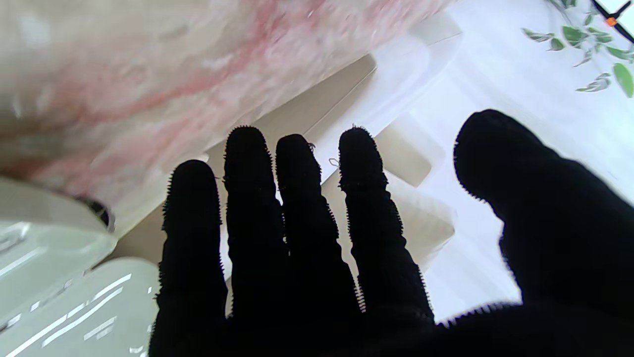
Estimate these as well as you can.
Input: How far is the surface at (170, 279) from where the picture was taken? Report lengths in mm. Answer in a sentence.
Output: The surface at (170, 279) sits 86 mm from the camera.
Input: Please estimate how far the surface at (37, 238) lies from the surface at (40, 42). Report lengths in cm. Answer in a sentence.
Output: The segment joining the surface at (37, 238) and the surface at (40, 42) has a length of 15.6 cm.
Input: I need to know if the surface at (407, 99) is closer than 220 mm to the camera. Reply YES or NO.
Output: NO
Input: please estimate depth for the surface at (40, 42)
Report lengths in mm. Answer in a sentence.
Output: Seen from the camera, the surface at (40, 42) lies at a depth of 156 mm.
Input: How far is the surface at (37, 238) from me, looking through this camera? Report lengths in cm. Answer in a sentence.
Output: Seen from the camera, the surface at (37, 238) lies at a depth of 21.7 cm.
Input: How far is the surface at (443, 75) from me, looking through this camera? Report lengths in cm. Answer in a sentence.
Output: In this image, the depth of the surface at (443, 75) is roughly 61.4 cm.
